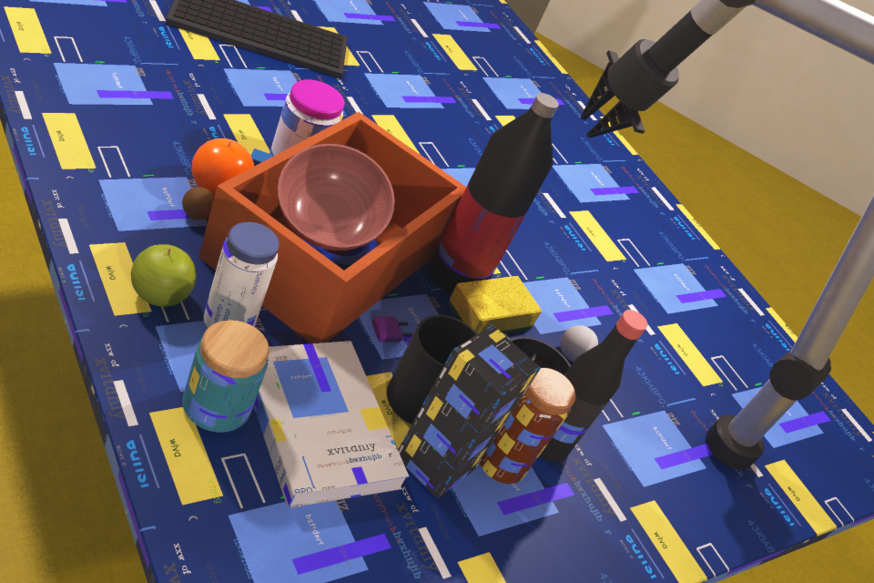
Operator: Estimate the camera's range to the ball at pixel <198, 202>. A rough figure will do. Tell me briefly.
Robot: Roughly 1.2 meters from the viewpoint.
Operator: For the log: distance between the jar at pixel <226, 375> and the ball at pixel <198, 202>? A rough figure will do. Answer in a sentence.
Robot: That's roughly 0.3 meters.
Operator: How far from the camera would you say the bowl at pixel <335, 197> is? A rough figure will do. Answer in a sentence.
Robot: The depth is 1.2 meters.
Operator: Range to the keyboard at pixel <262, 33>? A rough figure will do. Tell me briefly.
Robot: Depth: 1.6 meters.
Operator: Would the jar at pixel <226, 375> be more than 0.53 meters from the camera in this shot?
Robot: Yes
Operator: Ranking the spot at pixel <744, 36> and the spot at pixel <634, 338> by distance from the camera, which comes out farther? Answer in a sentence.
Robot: The spot at pixel <744, 36> is the farther one.
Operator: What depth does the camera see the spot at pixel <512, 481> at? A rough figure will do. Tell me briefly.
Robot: 1.1 meters, roughly.
